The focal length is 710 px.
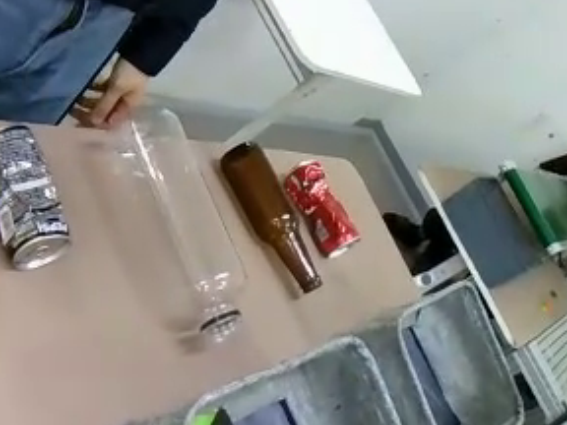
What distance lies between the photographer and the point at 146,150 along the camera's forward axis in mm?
780

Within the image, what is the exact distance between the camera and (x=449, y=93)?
11.323 feet

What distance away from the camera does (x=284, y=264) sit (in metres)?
0.846

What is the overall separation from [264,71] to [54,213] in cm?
219.8

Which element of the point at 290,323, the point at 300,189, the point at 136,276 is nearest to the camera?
the point at 136,276

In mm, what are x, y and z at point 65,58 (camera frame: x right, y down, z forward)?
(-230, -162, 719)

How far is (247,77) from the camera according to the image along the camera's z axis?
2.671 meters

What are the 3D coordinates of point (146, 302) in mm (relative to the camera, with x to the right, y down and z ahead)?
(-130, 82, 661)

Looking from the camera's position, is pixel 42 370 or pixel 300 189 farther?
pixel 300 189

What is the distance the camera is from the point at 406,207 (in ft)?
11.556

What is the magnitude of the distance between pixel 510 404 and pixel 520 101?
2.566m

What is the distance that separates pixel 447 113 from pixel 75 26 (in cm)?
298.8

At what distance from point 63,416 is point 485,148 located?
3.141m

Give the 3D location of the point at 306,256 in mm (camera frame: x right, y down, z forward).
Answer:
(26, 52, 846)

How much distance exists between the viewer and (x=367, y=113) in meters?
3.592

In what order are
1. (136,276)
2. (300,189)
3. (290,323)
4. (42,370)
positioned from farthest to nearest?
(300,189)
(290,323)
(136,276)
(42,370)

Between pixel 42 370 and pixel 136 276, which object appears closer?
pixel 42 370

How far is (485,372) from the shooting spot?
0.980 m

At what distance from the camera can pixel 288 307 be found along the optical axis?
32.53 inches

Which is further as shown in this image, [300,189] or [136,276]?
[300,189]

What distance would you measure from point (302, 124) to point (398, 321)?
2.524 metres

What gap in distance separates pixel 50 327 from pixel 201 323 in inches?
7.06

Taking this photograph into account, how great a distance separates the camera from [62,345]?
0.557 metres
